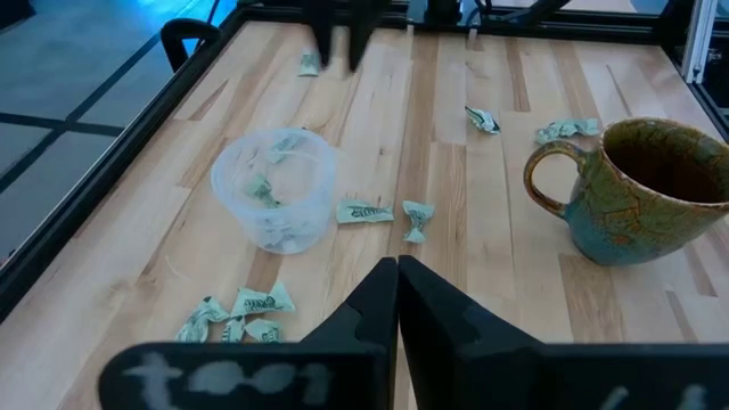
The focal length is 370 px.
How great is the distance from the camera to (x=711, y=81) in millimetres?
575

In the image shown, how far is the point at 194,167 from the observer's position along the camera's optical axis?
436 millimetres

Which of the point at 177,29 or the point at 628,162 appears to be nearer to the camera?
the point at 628,162

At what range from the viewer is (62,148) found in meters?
1.73

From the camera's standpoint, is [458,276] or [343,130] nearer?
[458,276]

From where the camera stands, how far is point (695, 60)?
542mm

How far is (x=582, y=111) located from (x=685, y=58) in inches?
8.62

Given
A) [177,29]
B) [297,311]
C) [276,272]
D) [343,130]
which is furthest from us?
[177,29]

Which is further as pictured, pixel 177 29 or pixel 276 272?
pixel 177 29

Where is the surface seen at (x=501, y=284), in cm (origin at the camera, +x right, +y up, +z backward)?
(12.3, -6.9, -33.7)

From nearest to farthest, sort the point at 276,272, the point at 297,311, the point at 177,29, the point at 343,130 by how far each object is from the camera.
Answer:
the point at 297,311, the point at 276,272, the point at 343,130, the point at 177,29

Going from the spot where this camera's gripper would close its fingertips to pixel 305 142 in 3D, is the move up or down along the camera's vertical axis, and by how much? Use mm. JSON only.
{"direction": "up", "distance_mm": 81}

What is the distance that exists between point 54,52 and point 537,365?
3.18 metres

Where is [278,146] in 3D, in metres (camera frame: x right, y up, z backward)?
(-0.085, 0.060, -0.355)

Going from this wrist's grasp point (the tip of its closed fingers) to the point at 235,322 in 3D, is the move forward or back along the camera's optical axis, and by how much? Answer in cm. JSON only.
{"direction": "forward", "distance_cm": 19.4}

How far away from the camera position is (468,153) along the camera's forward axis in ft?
1.46

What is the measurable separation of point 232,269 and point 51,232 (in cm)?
18.6

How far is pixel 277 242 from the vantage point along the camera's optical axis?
1.100 ft

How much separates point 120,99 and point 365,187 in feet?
6.98

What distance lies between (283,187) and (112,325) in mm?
197

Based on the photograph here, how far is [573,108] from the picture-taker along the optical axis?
0.50 m

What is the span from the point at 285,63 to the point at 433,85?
9.34 inches

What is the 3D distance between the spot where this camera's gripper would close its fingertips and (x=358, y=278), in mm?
237

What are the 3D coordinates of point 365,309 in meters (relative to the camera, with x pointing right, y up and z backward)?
(0.000, -0.019, -0.071)

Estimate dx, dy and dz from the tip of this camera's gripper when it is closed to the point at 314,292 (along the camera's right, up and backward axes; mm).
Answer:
(-57, -56, -224)

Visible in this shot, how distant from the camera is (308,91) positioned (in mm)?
532

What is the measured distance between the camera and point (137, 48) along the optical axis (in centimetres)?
233.1
